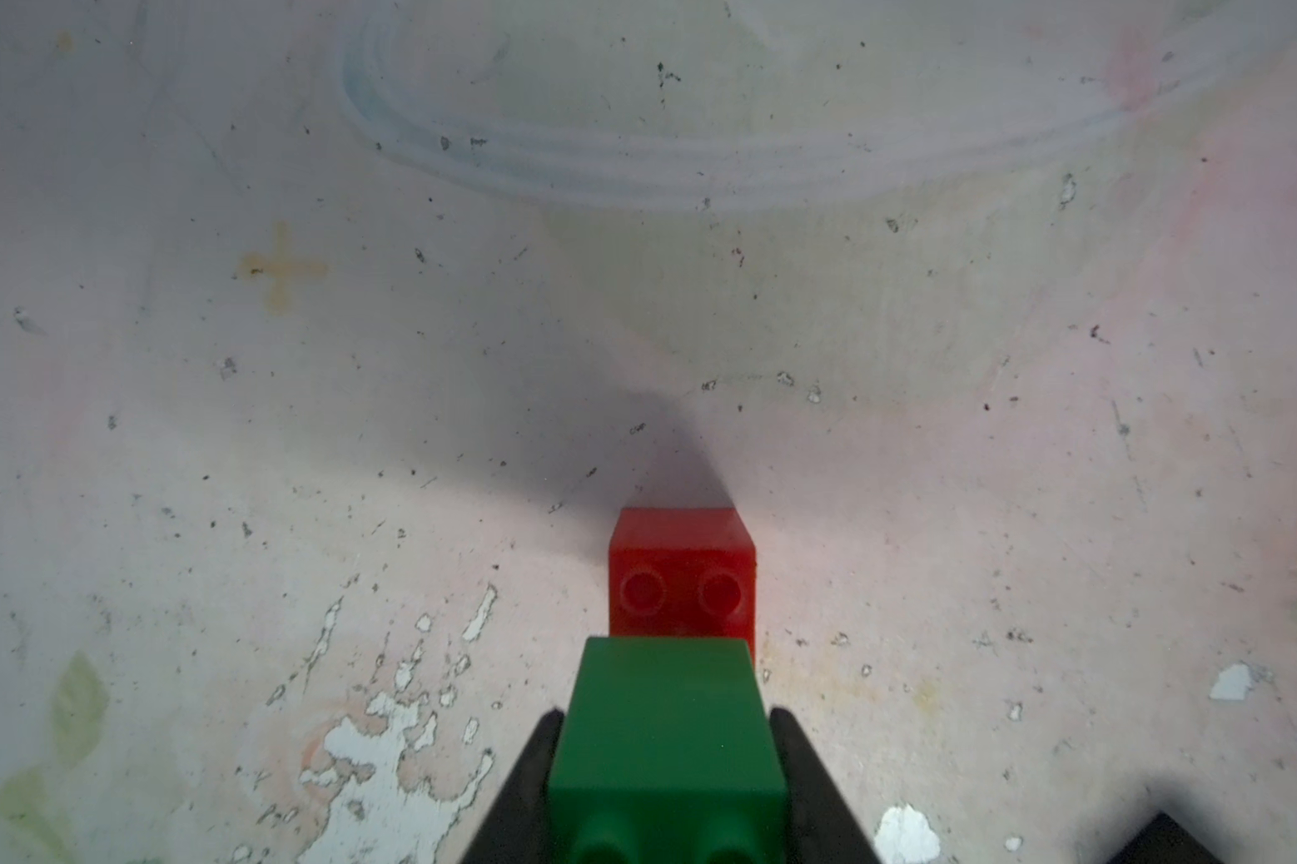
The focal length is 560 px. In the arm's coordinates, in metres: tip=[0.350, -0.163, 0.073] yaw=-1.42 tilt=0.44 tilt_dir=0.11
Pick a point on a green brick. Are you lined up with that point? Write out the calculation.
Green brick: at (666, 722)
Where the gripper would land: (666, 717)
Offset right in the image ≈ 0.000 m
Offset up in the image ≈ 0.008 m
Image right, in the arm's axes = (cos(yaw), sin(yaw)) = (cos(-1.42), sin(-1.42)) = (0.150, -0.989)
Image up, in the arm's axes = (-sin(yaw), cos(yaw)) = (0.989, 0.150)
Move = offset right · image right + offset up · image up = 0.000 · (0.150, -0.989) + 0.008 · (0.989, 0.150) = (0.008, 0.001) m
Goal = tip + move = (0.350, -0.163) + (0.008, 0.001) = (0.358, -0.162) m
Distance to move = √(0.008² + 0.001²) = 0.008 m
Lined up (within 0.02 m)? 0.008 < 0.02, so yes
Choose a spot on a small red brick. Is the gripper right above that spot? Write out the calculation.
Small red brick: at (682, 574)
Where the gripper would land: (666, 717)
Offset right in the image ≈ 0.004 m
Offset up in the image ≈ 0.017 m
Image right, in the arm's axes = (cos(yaw), sin(yaw)) = (cos(-1.42), sin(-1.42)) = (0.150, -0.989)
Image up, in the arm's axes = (-sin(yaw), cos(yaw)) = (0.989, 0.150)
Move = offset right · image right + offset up · image up = 0.004 · (0.150, -0.989) + 0.017 · (0.989, 0.150) = (0.017, -0.001) m
Goal = tip + move = (0.350, -0.163) + (0.017, -0.001) = (0.367, -0.164) m
Distance to move = √(0.017² + (-0.001)²) = 0.017 m
Lined up (within 0.02 m)? 0.017 < 0.02, so yes
